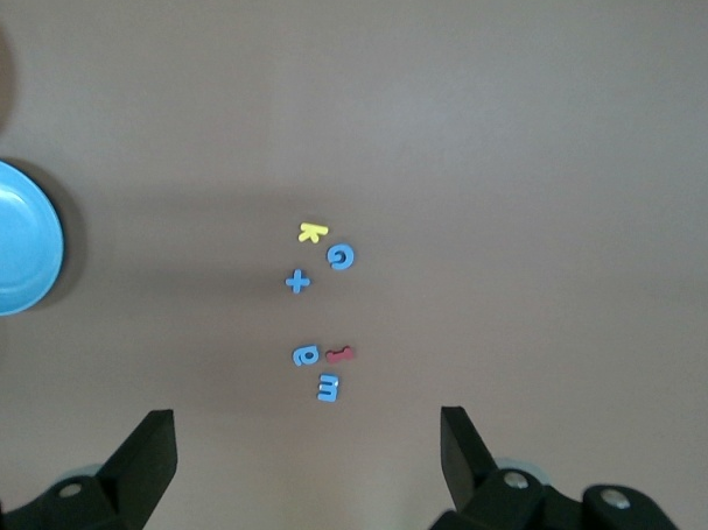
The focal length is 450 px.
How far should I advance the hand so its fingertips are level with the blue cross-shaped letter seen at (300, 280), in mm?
Around 402 mm forward.
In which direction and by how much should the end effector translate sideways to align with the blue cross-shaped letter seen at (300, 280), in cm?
Estimate: 3.2 cm left.
